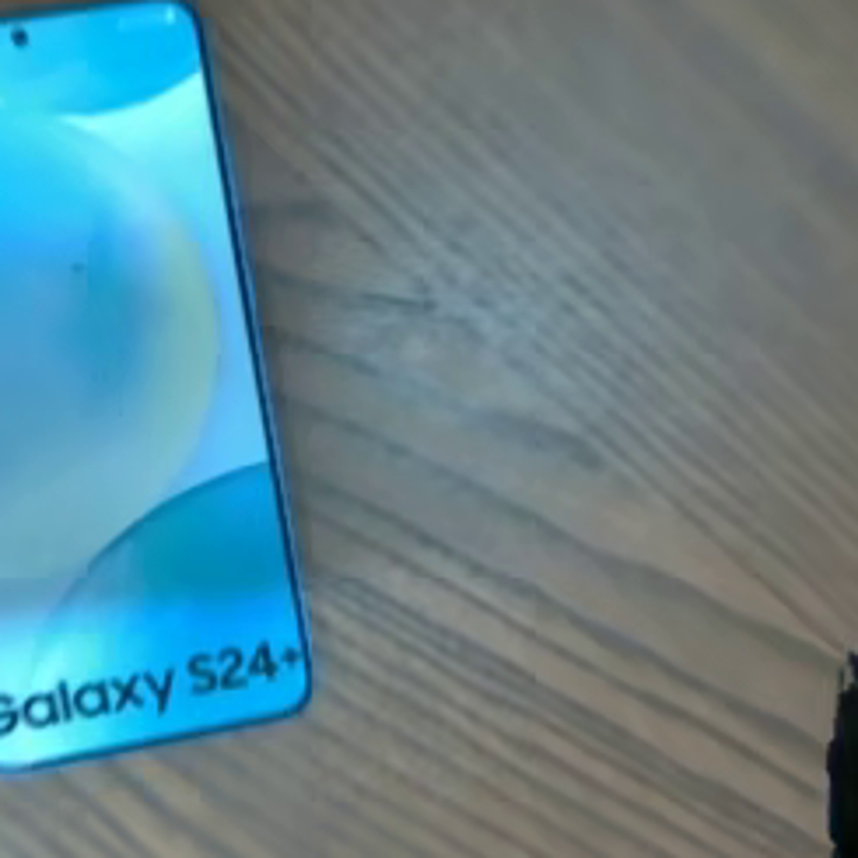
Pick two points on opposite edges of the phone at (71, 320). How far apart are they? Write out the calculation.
Physical size ≈ 15.8 cm
Edges: (14, 14), (150, 744)
Size in pixels = √((150 - 14)² + (744 - 14)²) = 743 px
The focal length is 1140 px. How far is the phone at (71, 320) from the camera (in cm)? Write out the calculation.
Depth = focal length × physical size / size in pixels = 1140 × 15.8 / 743 = 24.2 cm
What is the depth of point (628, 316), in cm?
26.2
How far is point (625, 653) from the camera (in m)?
0.267
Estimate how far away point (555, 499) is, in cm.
26.3
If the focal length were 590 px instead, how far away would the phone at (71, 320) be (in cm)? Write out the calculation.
Depth = focal length × physical size / size in pixels = 590 × 15.8 / 743 = 12.5 cm
